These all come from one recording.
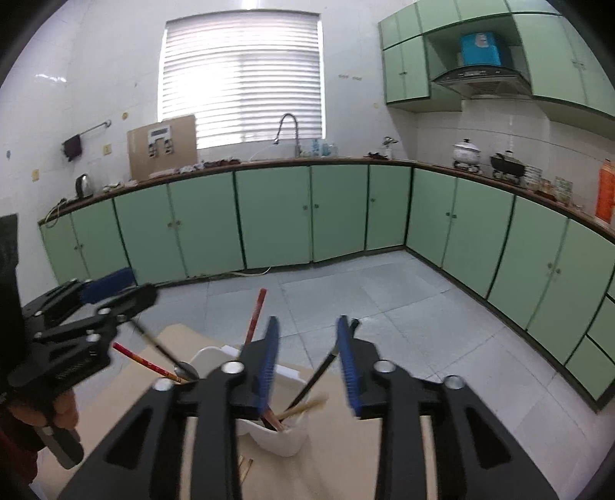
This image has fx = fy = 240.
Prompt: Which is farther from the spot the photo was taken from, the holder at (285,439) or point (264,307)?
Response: Point (264,307).

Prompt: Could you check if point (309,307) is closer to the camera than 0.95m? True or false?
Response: False.

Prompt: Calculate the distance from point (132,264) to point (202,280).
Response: 0.56m.

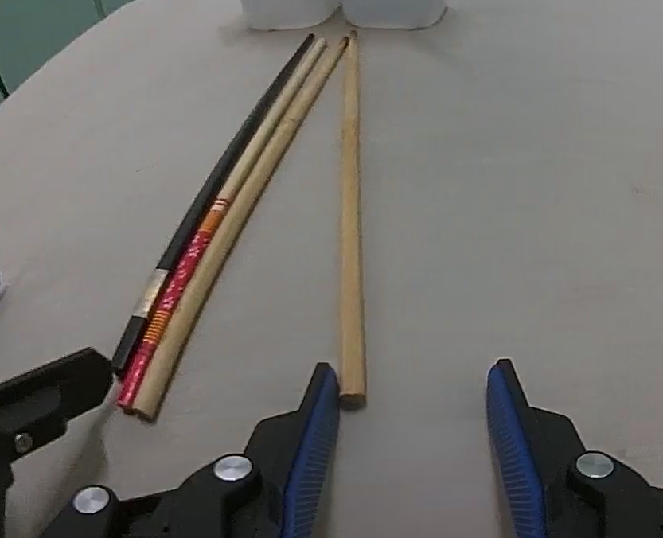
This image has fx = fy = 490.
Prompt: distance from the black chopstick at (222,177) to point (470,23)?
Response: 0.19m.

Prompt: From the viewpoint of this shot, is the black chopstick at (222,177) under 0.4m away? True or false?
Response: True.

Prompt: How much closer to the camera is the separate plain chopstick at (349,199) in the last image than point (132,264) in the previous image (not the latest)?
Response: 1.17m.

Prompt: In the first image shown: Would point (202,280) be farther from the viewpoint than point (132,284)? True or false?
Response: True.

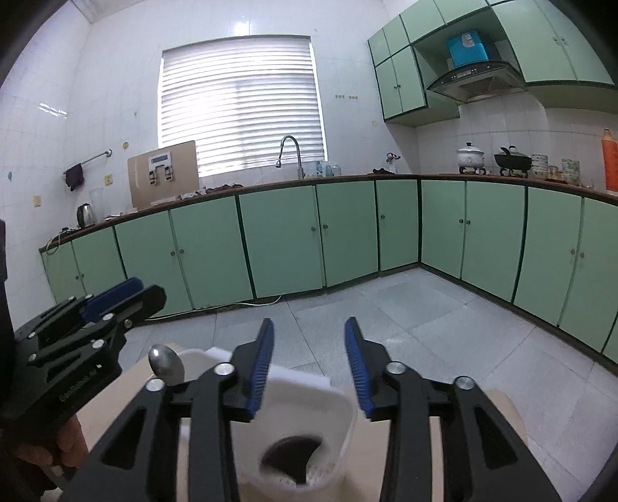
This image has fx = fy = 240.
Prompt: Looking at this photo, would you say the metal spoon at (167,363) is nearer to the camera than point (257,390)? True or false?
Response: False.

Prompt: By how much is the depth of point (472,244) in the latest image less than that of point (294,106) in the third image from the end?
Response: 0.43m.

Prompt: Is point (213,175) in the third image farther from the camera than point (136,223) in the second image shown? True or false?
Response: True.

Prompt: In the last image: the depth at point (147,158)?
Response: 1.25m.

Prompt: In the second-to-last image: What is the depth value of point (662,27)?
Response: 0.25m.

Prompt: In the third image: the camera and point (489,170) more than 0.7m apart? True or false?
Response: True.

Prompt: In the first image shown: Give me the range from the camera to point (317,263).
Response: 1.83m.

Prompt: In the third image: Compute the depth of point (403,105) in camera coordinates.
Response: 1.65m.

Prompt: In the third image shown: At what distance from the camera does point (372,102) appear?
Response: 1.92m.

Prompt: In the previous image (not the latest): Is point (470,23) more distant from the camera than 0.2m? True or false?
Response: True.

